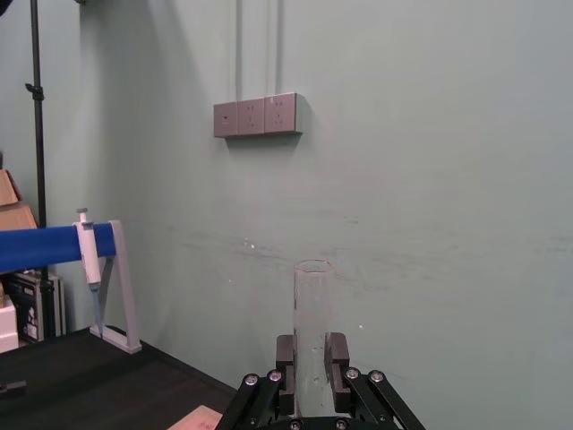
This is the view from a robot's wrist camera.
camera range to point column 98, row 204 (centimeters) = 139.7
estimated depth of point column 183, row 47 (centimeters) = 104.6
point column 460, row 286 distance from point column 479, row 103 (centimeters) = 33.7
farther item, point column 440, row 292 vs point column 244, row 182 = point column 244, row 182
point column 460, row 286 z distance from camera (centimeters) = 66.5
